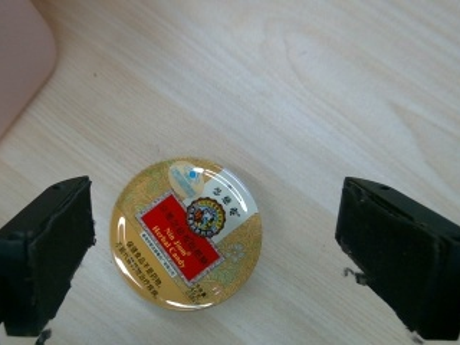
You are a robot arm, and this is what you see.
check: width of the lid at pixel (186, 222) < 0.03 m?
No

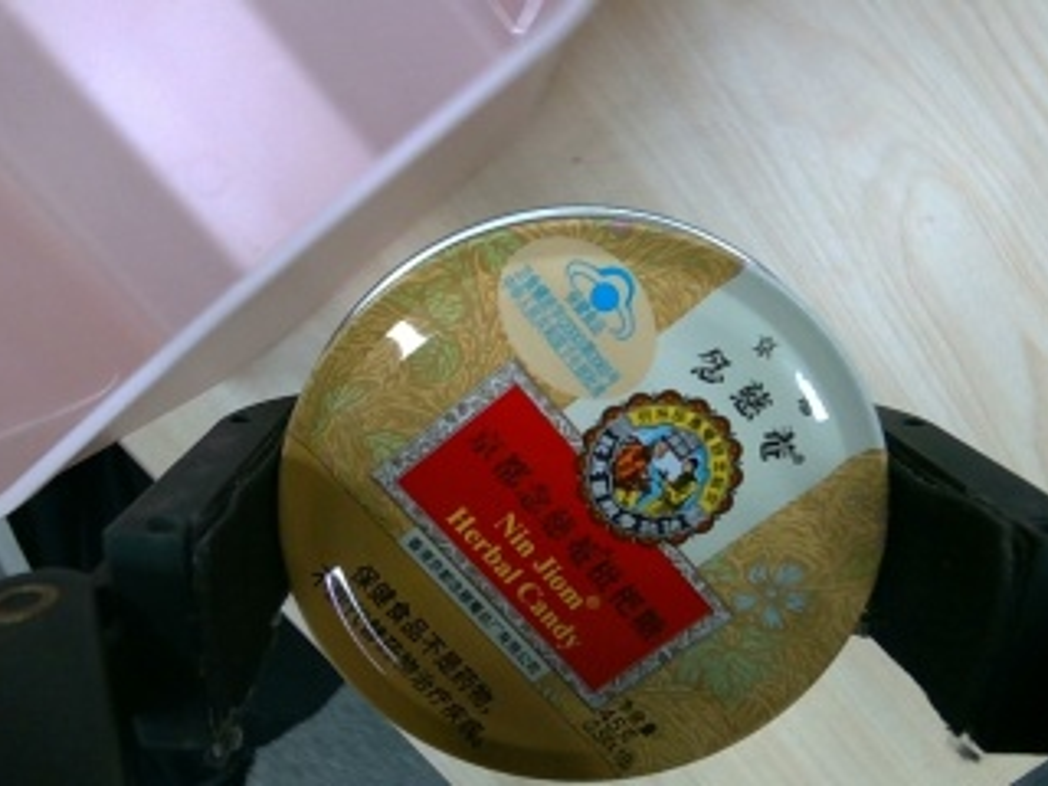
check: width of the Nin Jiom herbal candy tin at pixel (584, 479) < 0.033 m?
No

